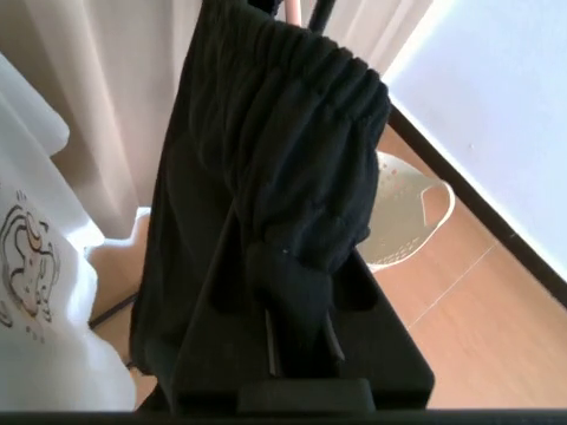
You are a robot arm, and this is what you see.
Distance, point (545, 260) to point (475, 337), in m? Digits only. 0.4
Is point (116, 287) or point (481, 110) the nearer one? point (116, 287)
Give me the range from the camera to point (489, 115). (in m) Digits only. 1.4
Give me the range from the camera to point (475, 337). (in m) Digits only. 1.4
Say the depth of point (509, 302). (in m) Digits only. 1.5
